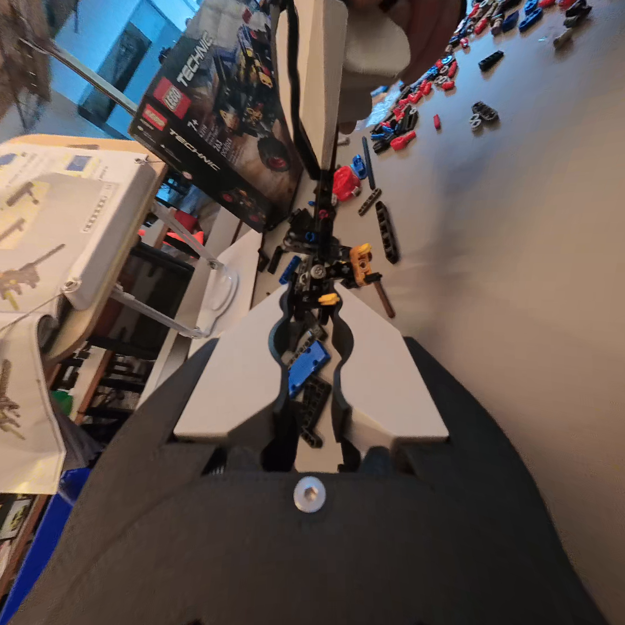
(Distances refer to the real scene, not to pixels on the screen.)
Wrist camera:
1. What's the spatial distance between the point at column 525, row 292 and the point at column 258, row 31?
~0.473 m
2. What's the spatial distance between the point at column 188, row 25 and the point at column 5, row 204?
~0.290 m
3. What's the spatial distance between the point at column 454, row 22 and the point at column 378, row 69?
~0.083 m
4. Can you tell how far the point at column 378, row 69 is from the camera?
~0.132 m
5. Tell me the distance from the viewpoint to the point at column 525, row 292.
~0.149 m
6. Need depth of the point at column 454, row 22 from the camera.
~0.161 m
